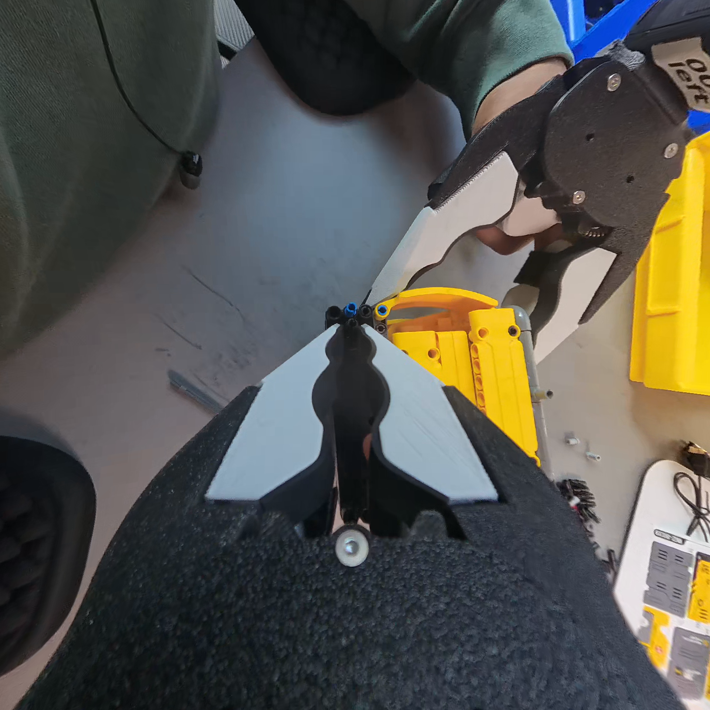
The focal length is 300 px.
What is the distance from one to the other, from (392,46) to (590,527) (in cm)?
41.7

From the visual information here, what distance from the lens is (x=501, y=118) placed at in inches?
5.25

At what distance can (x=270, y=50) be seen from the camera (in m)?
0.226

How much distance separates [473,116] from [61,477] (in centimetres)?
34.2

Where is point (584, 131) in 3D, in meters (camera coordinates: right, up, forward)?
(0.102, 0.100, 0.133)

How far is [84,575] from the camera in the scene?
181 mm

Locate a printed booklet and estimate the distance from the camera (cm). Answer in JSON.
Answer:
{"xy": [676, 599], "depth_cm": 25.5}

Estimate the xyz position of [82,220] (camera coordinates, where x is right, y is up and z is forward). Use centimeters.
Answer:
(-14.0, 6.9, 15.3)

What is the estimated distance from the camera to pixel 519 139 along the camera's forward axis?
137 mm

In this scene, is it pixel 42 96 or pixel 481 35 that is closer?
pixel 42 96

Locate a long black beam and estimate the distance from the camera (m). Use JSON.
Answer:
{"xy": [351, 442], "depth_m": 0.139}

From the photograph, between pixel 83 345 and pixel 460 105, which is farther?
pixel 460 105

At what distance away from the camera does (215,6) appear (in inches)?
9.19

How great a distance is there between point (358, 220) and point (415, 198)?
2.16 inches

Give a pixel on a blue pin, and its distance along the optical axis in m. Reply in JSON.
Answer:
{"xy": [350, 307], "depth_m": 0.152}

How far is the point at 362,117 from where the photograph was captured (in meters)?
0.244

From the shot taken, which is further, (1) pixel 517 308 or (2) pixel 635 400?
(2) pixel 635 400

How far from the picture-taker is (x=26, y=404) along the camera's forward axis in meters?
0.182

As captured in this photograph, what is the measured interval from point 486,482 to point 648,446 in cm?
32.9

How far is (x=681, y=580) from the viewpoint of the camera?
25.7 cm
